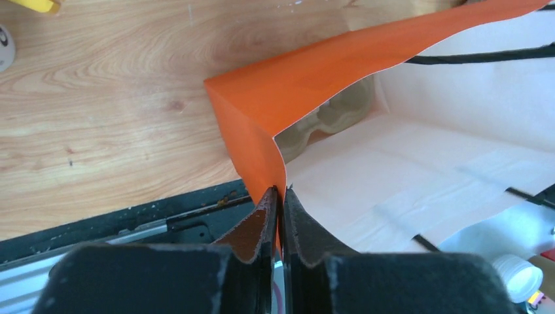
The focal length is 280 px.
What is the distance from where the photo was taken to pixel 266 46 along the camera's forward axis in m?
0.356

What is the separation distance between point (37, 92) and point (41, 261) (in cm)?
21.2

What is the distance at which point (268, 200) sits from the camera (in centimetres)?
12.0

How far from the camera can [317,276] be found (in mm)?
43

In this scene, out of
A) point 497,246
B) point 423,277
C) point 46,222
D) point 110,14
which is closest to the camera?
point 423,277

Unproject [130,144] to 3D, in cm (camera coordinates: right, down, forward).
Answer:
(-18.6, -1.8, 34.4)

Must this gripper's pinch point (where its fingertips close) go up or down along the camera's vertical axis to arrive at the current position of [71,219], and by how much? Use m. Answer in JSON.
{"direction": "down", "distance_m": 0.057}

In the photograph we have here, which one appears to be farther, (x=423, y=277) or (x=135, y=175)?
(x=135, y=175)

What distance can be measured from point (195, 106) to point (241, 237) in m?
0.300

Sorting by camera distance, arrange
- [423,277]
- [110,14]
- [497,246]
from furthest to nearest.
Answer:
1. [497,246]
2. [110,14]
3. [423,277]

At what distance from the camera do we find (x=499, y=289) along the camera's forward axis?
32 mm

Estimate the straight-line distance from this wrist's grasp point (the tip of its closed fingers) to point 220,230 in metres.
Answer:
0.290

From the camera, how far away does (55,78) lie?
302mm

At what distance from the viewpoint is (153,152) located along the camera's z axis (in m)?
0.355

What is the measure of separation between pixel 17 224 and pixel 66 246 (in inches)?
2.45

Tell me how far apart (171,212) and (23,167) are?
0.567ft

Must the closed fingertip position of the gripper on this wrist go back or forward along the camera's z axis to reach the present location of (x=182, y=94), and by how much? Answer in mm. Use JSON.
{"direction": "forward", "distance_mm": 195}

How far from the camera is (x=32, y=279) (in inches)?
14.01

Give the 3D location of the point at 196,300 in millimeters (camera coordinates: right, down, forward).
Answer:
(-9, 15, 30)

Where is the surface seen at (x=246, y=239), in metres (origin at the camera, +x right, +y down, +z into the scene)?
(-0.010, 0.023, 0.081)

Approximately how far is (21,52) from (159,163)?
17.6 centimetres

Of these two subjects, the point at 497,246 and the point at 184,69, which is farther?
the point at 497,246

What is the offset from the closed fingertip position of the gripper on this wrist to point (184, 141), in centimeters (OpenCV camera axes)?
(-12.4, -4.1, 21.2)

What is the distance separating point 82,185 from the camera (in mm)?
341

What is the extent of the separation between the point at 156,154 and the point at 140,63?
10.8 centimetres

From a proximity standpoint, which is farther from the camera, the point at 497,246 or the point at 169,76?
the point at 497,246

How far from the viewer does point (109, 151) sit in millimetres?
339
